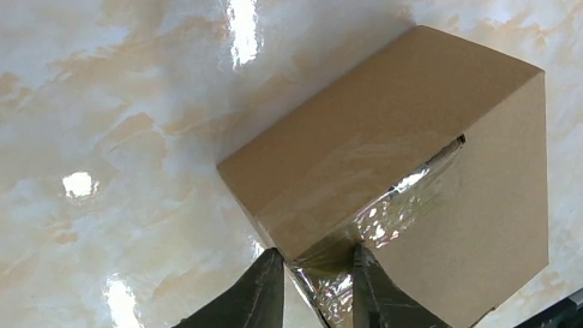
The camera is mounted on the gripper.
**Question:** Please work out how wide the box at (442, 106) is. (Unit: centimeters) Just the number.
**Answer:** 9.8

